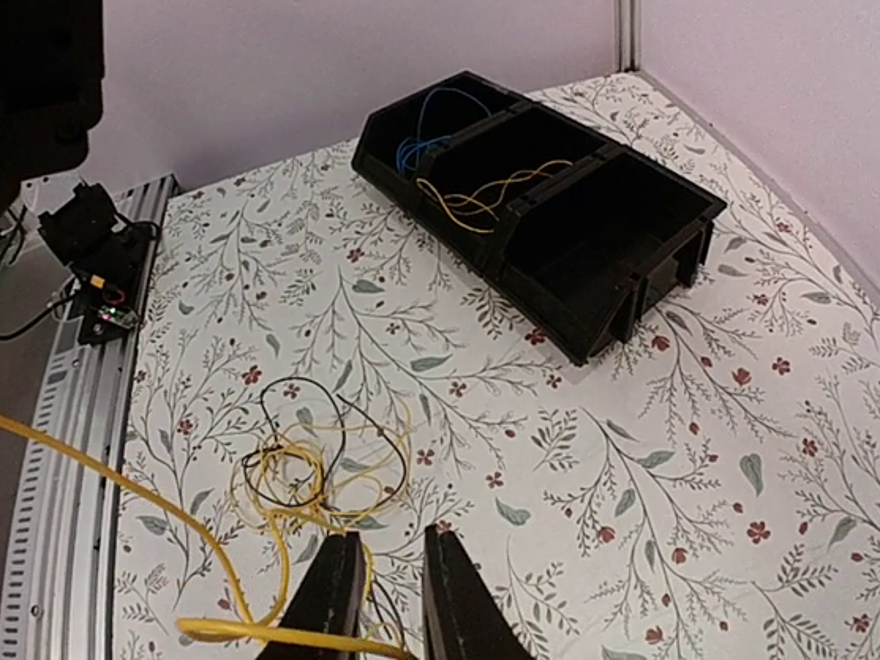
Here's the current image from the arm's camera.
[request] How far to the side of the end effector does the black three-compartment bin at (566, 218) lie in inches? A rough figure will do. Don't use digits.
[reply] Right: six inches.
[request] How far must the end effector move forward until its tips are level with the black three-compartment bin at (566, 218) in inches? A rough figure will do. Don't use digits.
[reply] Fifteen inches.
